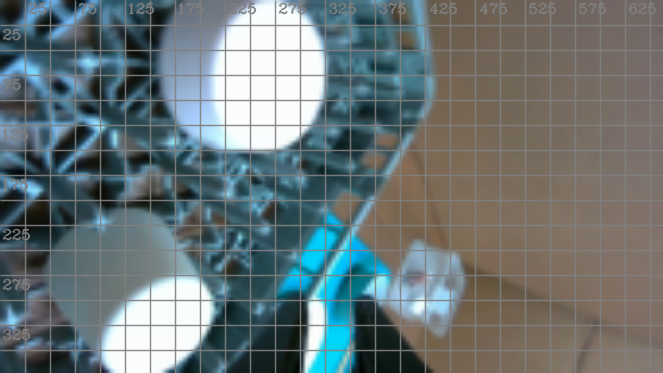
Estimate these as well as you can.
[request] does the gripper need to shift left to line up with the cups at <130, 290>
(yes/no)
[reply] yes
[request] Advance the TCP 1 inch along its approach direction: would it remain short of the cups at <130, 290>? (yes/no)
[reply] yes
